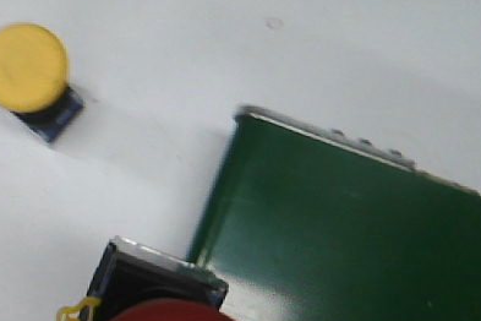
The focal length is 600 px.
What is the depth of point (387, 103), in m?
0.337
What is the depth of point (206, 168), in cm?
33.0
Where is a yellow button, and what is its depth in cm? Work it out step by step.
Position in the image: (23, 60)
Edges: (23, 23), (23, 112)
Size in the image = 112 − 23 = 89 px
Physical size ≈ 3.7 cm
Distance = focal length × physical size ÷ size in the image = 600 × 3.7 ÷ 89 = 24.9 cm
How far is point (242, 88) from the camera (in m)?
0.333
